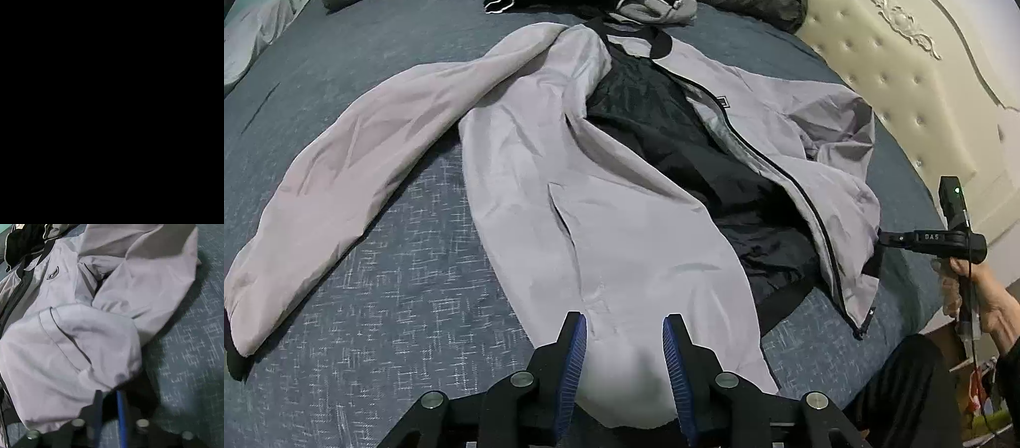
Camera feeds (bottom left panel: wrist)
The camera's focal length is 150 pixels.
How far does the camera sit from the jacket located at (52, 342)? The camera is 5.8 inches from the jacket located at (52, 342).
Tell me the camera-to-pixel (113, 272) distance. Somewhere near 8.6 inches.
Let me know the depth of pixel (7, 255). Roughly 18.7 inches.
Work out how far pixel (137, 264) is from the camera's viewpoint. Depth: 7.4 inches.
